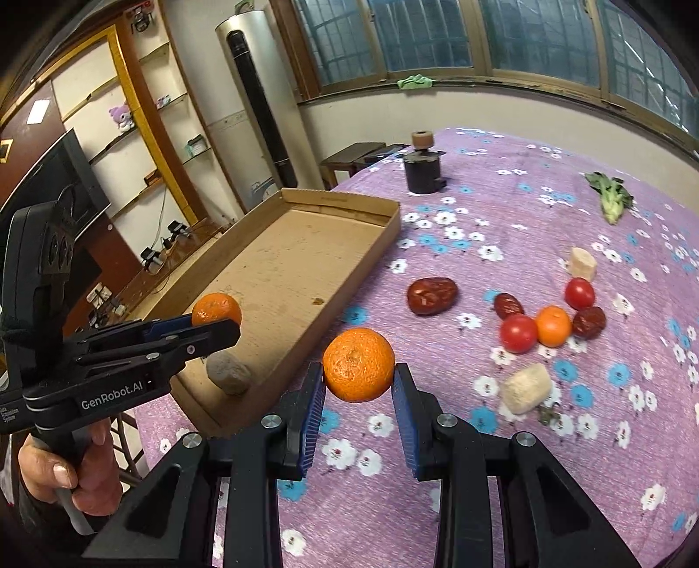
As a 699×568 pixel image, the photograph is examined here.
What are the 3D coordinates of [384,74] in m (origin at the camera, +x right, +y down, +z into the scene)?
(0.168, -1.390, 1.208)

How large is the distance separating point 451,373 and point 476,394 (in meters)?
0.026

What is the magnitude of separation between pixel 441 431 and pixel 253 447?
0.177 ft

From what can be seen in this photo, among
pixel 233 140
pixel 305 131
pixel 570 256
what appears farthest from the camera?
pixel 305 131

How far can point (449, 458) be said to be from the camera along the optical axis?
0.061 metres

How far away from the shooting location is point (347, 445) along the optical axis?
6.67 inches

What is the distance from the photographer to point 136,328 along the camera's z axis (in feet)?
0.463

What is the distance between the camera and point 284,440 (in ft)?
0.236

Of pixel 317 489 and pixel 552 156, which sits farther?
pixel 552 156

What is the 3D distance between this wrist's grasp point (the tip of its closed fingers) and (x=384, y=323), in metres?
0.109

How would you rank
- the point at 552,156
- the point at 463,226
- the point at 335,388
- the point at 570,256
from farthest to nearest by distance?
the point at 552,156 → the point at 463,226 → the point at 570,256 → the point at 335,388

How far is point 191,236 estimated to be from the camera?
1617 millimetres

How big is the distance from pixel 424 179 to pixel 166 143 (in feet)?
6.037

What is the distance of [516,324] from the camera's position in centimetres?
17.4

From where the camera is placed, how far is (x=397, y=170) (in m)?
0.438

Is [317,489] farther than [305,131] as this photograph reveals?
No

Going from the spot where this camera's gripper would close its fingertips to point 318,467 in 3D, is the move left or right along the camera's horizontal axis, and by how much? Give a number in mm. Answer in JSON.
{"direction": "left", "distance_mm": 28}

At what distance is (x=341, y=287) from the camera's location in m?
0.230

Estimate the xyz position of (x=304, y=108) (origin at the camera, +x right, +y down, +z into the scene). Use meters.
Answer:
(-0.399, -1.477, 1.649)

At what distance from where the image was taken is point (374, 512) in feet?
0.432

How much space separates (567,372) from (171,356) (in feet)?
0.861

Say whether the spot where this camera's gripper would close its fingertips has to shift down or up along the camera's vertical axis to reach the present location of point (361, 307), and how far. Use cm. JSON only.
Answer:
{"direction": "up", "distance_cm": 3.0}

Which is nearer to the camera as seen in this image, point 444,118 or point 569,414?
point 569,414

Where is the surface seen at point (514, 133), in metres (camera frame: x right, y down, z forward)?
(0.746, -0.792, 0.928)

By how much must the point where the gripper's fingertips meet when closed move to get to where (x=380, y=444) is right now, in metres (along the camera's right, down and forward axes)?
(0.015, 0.062, 0.036)

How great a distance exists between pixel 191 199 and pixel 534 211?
201.7cm

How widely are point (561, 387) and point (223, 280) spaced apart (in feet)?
1.245
